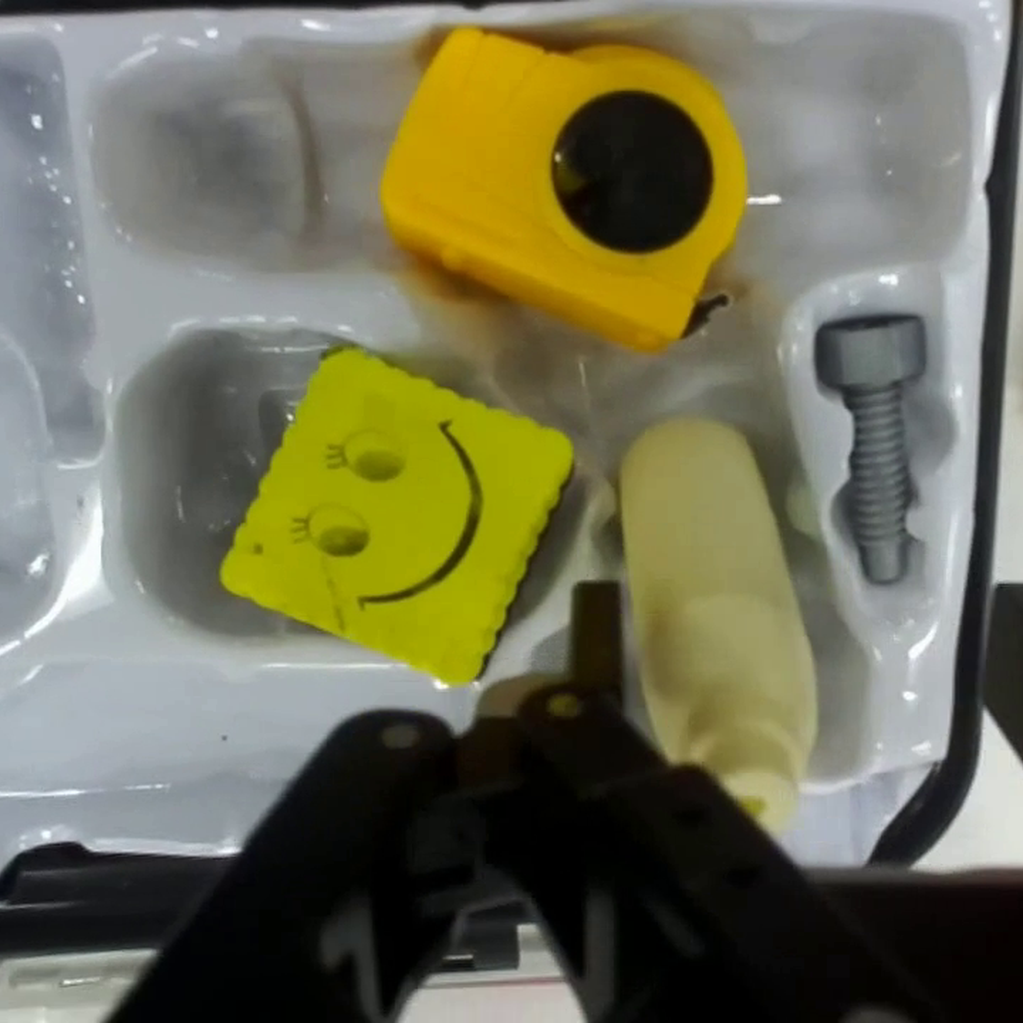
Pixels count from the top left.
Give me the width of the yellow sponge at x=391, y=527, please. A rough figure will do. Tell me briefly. The yellow sponge at x=391, y=527: about 5 centimeters.
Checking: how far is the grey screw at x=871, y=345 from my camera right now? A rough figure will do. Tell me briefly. Around 19 centimeters.
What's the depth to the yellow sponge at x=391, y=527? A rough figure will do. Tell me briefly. Roughly 19 centimeters.
